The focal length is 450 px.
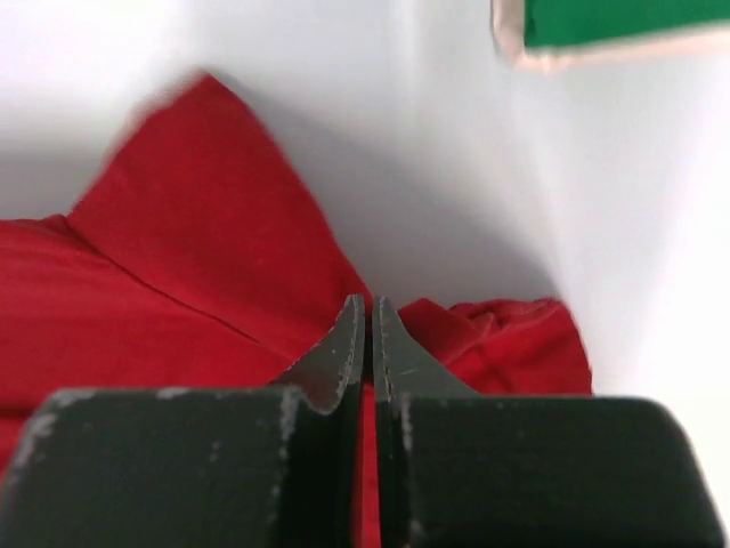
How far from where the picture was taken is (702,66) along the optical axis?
196 millimetres

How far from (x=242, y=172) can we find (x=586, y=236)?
180 mm

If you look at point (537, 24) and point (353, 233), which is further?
point (353, 233)

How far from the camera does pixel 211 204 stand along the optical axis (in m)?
0.210

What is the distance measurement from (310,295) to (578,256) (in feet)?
0.480

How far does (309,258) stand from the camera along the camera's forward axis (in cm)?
20.4

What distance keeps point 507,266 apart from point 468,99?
0.091 metres

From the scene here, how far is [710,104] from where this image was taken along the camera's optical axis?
0.672ft

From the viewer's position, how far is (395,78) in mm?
219

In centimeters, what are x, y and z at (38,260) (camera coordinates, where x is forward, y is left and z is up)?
(22.7, 17.1, 0.8)

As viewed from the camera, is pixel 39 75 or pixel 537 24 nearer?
pixel 537 24

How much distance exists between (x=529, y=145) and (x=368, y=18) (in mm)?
100

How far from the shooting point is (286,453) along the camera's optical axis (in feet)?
0.116

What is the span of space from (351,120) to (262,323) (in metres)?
0.112

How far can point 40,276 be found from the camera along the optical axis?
23.3 cm

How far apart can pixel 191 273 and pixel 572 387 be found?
0.204 metres

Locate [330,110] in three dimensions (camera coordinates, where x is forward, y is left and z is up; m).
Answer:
(0.228, 0.021, 0.085)

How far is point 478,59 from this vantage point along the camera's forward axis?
0.211 meters

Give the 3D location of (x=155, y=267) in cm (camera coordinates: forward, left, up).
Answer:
(21.5, 10.4, 0.4)

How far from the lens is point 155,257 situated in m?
0.215
